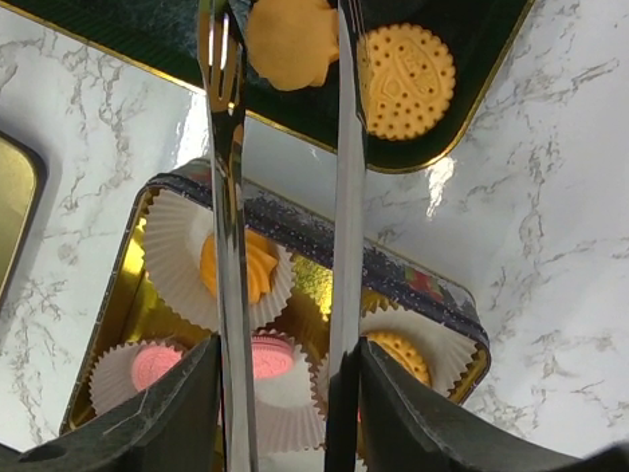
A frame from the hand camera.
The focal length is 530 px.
1. If the robot clears objects from left to right in the image, which does it pick first, the orange cookie seen at (411, 94) or the pink cookie seen at (154, 361)?
(1) the pink cookie (2) the orange cookie
(1) the pink cookie
2. Swinging the camera to the left, is the orange cookie seen at (411, 94) lost from view earlier or later than the middle of the current shot?
(1) earlier (2) later
(1) earlier
3. If the camera pans left, will the dark tray seen at (133, 7) drift toward the middle of the frame?
(1) yes (2) no
(1) yes
4. Pulling the pink cookie seen at (154, 361) to centre it in the picture: is the leading edge its left or right side?
(1) right (2) left
(1) right
